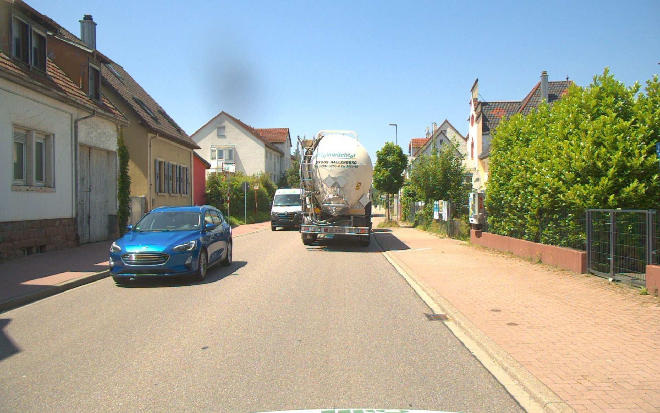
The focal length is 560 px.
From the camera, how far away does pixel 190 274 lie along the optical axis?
444 inches

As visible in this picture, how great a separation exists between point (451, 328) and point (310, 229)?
11.1m

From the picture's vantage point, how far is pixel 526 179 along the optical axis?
1455 cm

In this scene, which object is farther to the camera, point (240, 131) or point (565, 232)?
point (240, 131)

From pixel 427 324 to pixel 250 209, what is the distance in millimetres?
37869

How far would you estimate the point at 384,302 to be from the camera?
29.2ft

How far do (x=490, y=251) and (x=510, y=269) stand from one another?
466 centimetres

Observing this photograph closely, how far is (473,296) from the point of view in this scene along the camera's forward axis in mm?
9176

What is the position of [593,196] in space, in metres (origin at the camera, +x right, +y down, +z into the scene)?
(5.28, -0.14, 11.36)

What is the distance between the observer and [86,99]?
1937 centimetres

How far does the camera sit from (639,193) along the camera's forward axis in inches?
438

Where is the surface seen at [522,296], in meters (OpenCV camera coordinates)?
(3.03, 1.44, 8.96)

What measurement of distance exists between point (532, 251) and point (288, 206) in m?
21.0

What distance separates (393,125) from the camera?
164 ft

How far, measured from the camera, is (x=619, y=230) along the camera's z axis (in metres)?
11.4

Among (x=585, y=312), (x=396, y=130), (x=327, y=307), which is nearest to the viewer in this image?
(x=585, y=312)

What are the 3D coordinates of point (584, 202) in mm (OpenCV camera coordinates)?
(5156, -10, 11499)

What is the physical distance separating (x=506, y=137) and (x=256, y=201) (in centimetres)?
2866

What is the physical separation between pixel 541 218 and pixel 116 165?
1634 cm

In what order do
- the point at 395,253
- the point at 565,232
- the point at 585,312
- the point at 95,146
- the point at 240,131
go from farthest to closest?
the point at 240,131, the point at 95,146, the point at 395,253, the point at 565,232, the point at 585,312

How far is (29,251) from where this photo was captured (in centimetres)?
1593

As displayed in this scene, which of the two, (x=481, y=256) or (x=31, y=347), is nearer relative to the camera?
(x=31, y=347)

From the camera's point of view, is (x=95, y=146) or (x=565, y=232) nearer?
(x=565, y=232)
